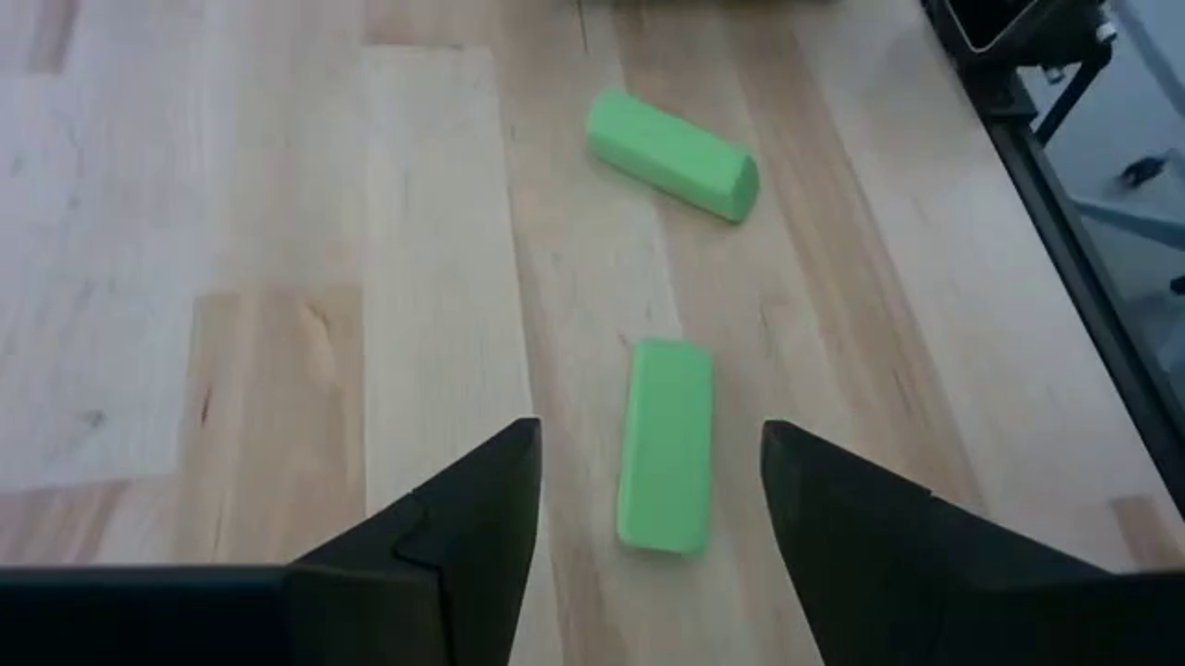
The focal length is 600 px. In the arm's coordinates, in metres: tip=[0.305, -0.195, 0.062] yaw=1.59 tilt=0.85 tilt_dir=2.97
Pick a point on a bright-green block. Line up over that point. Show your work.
Bright-green block: pixel (663, 491)
Spot straight below the gripper: (595, 506)
Offset right in the picture: about 0.017 m
Offset up in the picture: about 0.004 m
Picture right, in the arm's axes = (cos(yaw), sin(yaw)) = (cos(1.59), sin(1.59)) = (-0.019, 1.000)
Picture up, in the arm's axes = (-sin(yaw), cos(yaw)) = (-1.000, -0.019)
Move = offset right * picture right + offset up * picture up = 0.017 * (-0.019, 1.000) + 0.004 * (-1.000, -0.019) = (-0.004, 0.017) m
New position = tip + move = (0.305, -0.195) + (-0.004, 0.017) = (0.301, -0.178) m
Distance to move = sqrt((-0.004)^2 + 0.017^2) = 0.017 m
Already lined up (within 0.02 m)? 0.017 < 0.02, so yes
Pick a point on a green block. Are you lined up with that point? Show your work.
Green block: pixel (648, 141)
Spot straight below the gripper: (595, 506)
Offset right in the picture: about 0.014 m
Offset up in the picture: about 0.112 m
Picture right, in the arm's axes = (cos(yaw), sin(yaw)) = (cos(1.59), sin(1.59)) = (-0.019, 1.000)
Picture up, in the arm's axes = (-sin(yaw), cos(yaw)) = (-1.000, -0.019)
Move = offset right * picture right + offset up * picture up = 0.014 * (-0.019, 1.000) + 0.112 * (-1.000, -0.019) = (-0.112, 0.012) m
New position = tip + move = (0.305, -0.195) + (-0.112, 0.012) = (0.193, -0.183) m
Distance to move = sqrt((-0.112)^2 + 0.012^2) = 0.113 m
Lined up (within 0.02 m)? 0.113 >= 0.02, so no
